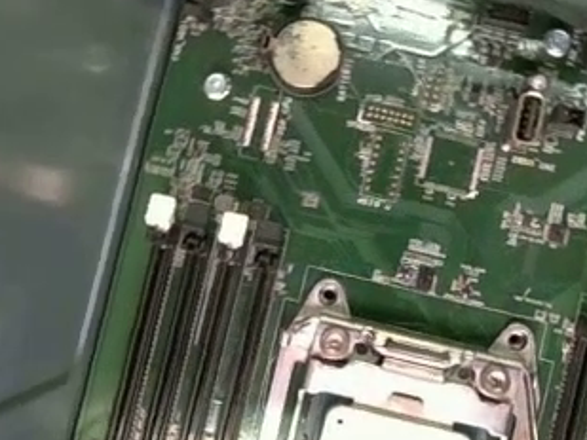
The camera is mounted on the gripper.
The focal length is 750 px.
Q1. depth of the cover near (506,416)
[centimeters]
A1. about 20.7 centimetres

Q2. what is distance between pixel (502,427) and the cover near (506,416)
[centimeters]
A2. about 0.3 centimetres

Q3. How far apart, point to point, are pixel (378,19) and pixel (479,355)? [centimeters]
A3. about 10.2 centimetres

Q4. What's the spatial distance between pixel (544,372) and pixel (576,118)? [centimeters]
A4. about 7.4 centimetres

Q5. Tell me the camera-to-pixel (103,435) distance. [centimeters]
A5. about 22.2 centimetres

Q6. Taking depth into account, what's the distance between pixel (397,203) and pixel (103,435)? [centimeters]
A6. about 11.0 centimetres

